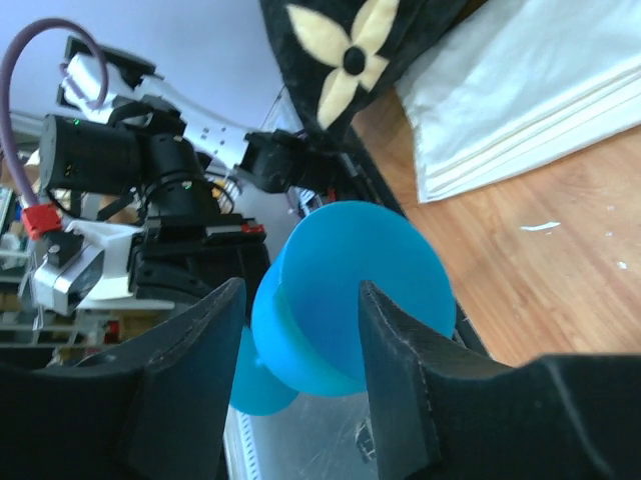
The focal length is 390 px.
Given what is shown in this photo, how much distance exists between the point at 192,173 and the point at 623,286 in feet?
1.160

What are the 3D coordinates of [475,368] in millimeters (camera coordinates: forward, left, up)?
(67, -27, -23)

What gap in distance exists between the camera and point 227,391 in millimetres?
118

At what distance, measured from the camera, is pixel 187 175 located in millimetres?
326

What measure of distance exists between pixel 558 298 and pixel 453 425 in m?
0.334

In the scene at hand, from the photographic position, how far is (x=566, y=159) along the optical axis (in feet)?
1.120

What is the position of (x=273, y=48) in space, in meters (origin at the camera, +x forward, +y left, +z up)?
(0.466, 0.052, 0.228)

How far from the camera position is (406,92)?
472 millimetres

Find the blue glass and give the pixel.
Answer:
(341,290)

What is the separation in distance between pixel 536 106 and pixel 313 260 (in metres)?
0.301

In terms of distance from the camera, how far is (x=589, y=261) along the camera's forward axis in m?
0.315

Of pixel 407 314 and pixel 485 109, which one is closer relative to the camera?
pixel 407 314

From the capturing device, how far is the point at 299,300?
0.491 ft

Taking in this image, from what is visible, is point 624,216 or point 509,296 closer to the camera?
point 624,216

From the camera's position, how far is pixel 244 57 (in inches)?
29.81

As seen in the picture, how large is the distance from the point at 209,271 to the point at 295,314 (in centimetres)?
16.2

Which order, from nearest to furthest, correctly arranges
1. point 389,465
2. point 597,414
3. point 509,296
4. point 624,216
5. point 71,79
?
1. point 597,414
2. point 389,465
3. point 624,216
4. point 509,296
5. point 71,79

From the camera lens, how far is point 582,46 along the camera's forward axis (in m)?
0.329
